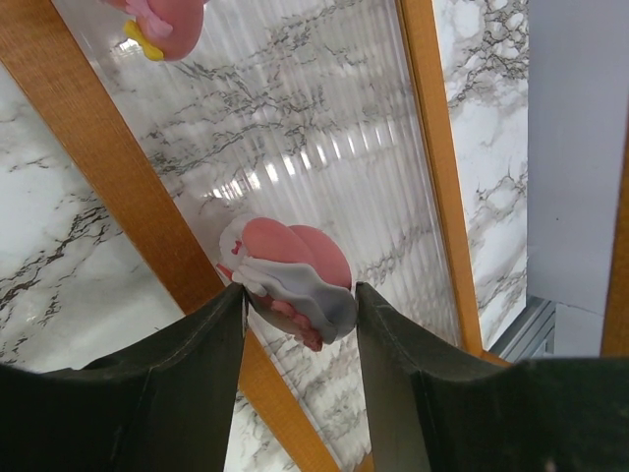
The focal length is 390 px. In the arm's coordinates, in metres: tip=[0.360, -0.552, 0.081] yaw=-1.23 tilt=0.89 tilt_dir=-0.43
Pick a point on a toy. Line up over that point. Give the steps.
Toy: at (293, 272)
Where the gripper would land: (300, 289)
Gap right in the picture ~ -0.016 m
Gap up in the picture ~ 0.016 m
Picture right, in the arm's axes = (cos(yaw), sin(yaw)) = (cos(-1.23), sin(-1.23)) = (0.334, -0.942)
Picture up, in the arm's axes = (-sin(yaw), cos(yaw)) = (0.942, 0.334)
Move = gap right * picture right + gap up * picture up = -0.016 * (0.334, -0.942) + 0.016 * (0.942, 0.334) = (0.010, 0.020) m
Target = tip + move = (0.360, -0.552) + (0.010, 0.020) = (0.370, -0.532) m
Distance to move = sqrt(0.010**2 + 0.020**2) = 0.022 m
Lined up to begin with (within 0.02 m)? 0.022 >= 0.02, so no
